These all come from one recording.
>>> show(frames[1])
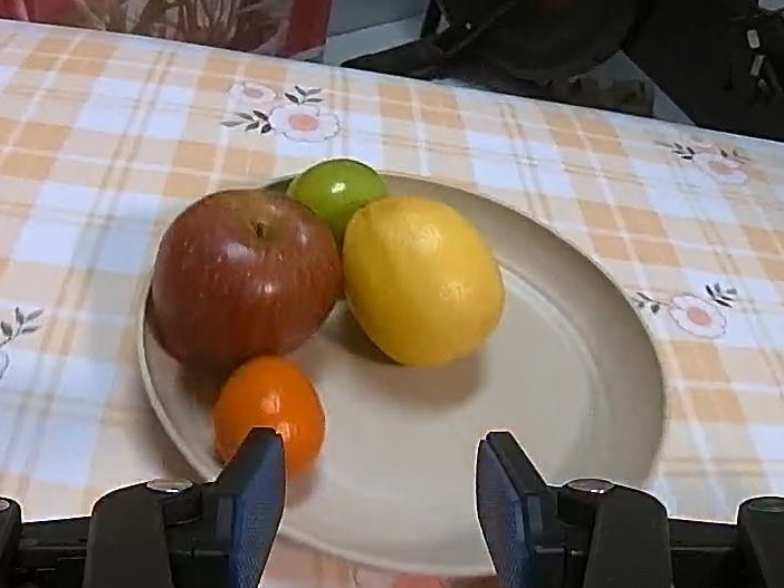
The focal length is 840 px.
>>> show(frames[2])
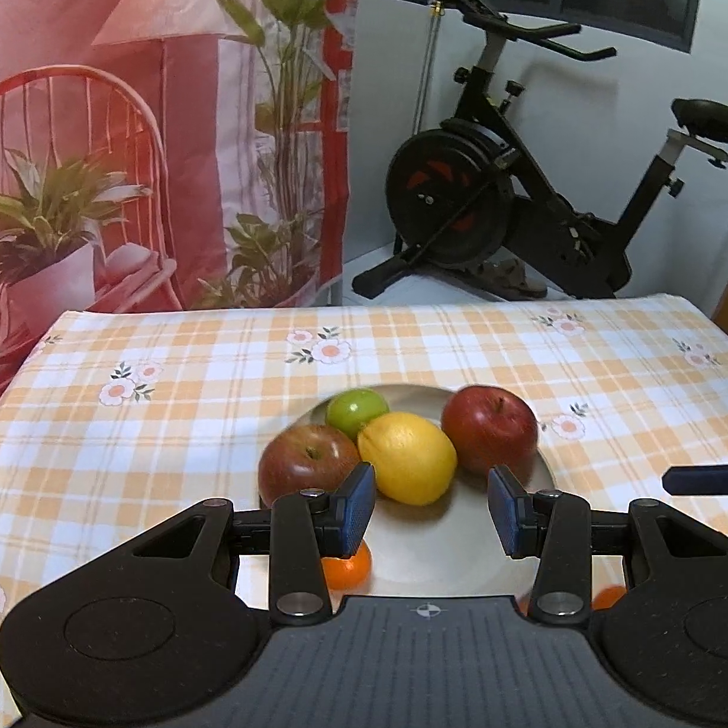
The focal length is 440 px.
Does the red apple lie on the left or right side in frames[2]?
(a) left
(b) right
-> (b) right
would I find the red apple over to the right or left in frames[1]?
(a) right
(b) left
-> (b) left
